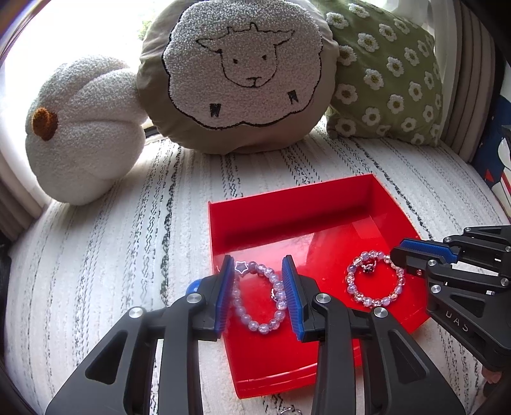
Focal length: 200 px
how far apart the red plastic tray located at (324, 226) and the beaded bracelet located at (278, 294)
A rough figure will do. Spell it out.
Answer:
one hundred six millimetres
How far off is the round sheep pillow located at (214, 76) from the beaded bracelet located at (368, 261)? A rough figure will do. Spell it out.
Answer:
three hundred nine millimetres
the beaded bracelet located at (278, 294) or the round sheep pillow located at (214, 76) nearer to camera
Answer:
the beaded bracelet
